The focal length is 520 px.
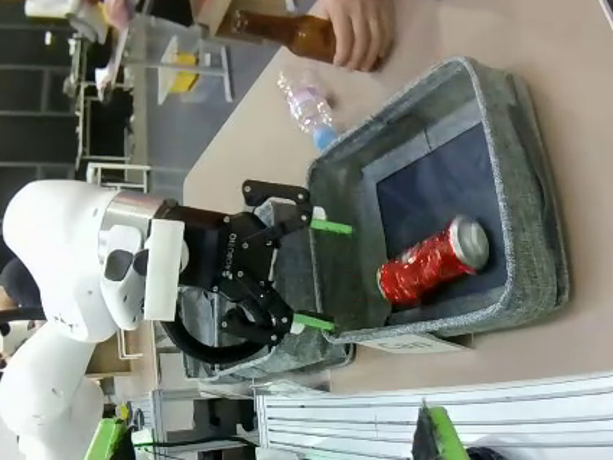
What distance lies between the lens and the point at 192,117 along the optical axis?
4477mm

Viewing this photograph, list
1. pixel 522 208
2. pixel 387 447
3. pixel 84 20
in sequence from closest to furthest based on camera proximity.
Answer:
pixel 522 208 < pixel 387 447 < pixel 84 20

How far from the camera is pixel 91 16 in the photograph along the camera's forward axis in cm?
251.7

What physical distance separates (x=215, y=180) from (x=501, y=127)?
34.46 inches

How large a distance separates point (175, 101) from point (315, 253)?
473.3cm

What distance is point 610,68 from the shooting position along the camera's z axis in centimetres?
36.7

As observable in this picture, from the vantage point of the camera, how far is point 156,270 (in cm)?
37.3

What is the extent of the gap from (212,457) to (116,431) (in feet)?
8.621

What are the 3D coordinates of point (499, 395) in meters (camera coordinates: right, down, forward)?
(0.251, 0.206, 0.616)

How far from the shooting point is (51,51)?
20.258 feet

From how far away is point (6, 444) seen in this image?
464.5 cm

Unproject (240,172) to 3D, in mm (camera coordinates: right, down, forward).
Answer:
(-135, -120, 1069)

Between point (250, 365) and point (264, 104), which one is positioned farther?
point (264, 104)

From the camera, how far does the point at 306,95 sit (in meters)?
0.740

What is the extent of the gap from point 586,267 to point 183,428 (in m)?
2.546

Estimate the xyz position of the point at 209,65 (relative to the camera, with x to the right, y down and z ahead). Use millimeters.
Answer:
(-697, -1235, 3728)

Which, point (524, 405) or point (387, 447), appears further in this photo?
point (387, 447)

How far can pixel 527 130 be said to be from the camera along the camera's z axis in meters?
0.428

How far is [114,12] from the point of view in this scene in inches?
95.73

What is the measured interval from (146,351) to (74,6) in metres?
1.865

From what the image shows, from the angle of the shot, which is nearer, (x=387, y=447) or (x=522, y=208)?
(x=522, y=208)

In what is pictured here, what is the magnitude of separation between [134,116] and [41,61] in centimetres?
159.9

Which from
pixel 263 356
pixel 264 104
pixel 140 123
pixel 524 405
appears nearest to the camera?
pixel 524 405
